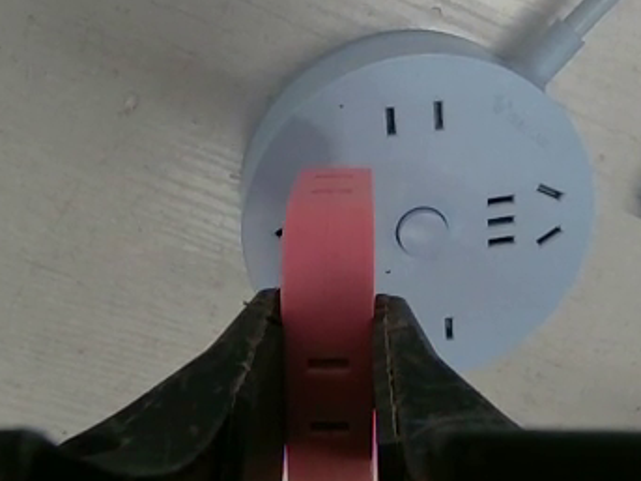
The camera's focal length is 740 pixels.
depth reading for the pink plug at (329, 240):
13cm
the round socket hub at (481, 174) observed depth:
20cm
viewer distance to pixel (400, 233):
20cm
depth of pixel (146, 17):
20cm
range to pixel (400, 292):
21cm
pixel (455, 364) depth:
23cm
depth of pixel (447, 193):
20cm
